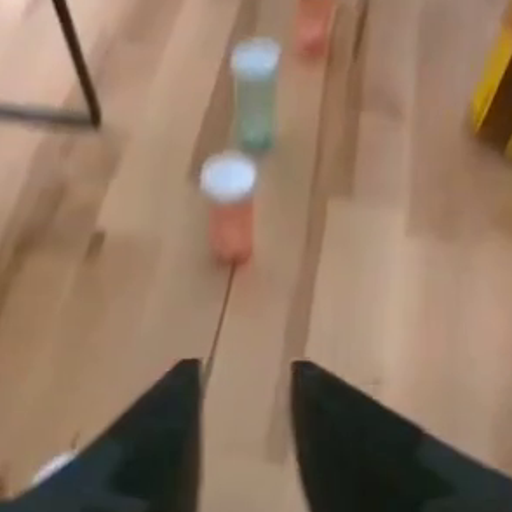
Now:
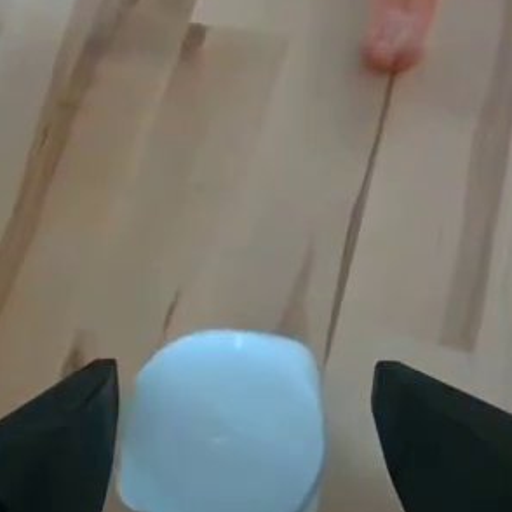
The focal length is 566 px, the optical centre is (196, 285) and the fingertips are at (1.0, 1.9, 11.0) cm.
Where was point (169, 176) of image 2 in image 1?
[76, 341]
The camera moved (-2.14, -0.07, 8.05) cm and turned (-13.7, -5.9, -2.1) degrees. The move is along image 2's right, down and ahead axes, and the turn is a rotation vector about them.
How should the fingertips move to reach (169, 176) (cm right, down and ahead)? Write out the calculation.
In image 1: (76, 341)
Lens distortion: small
With the camera's turn undone = (76, 341) rotated by (13.7, 5.9, 2.1) degrees = (136, 202)
Shift in x = 136 - 169 = -33 px
Pixels from centre = 136 - 196 = -60 px
Depth = (focal length * move right - pixels from centre * move ahead) / shift = (566 * (-2.14) - (-60) * 8.05) / (-33) = (-1211.24 - (-483)) / (-33) = -728.24 / (-33) = 22.1 cm
Right of the camera = (x - centre x) * depth / focal length = (169 - 196) * 22.1 / 566 = -1.1 cm
Down from the camera = (y - centre y) * depth / focal length = (176 - 285) * 22.1 / 566 = -4.3 cm
From the fingertips = (right, down, depth) - fingertips = (-1.1, -4.3, 22.1) - (1.0, 1.9, 11.0) = (-2.1, -6.2, 11.1) cm
Between the fingers? no
